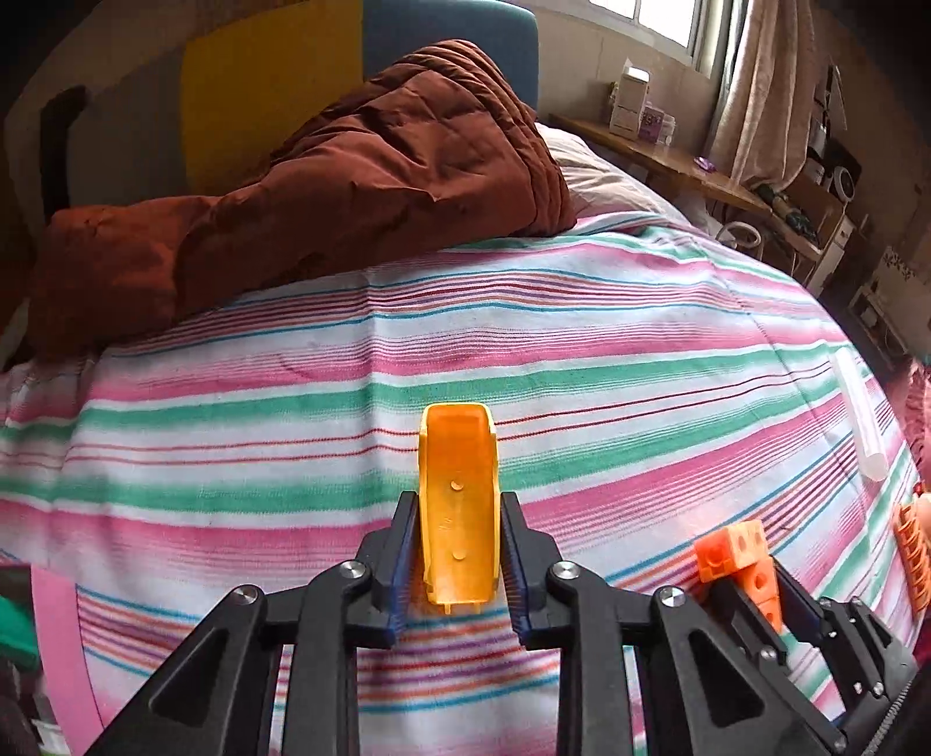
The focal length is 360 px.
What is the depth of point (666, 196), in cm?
57.1
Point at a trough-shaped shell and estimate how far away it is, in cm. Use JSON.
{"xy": [458, 512], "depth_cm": 10.3}
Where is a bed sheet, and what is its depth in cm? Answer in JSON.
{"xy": [582, 349], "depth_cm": 18.8}
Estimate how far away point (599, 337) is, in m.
0.20
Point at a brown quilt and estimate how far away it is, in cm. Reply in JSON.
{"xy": [349, 192], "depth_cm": 18.0}
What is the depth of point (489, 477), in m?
0.11
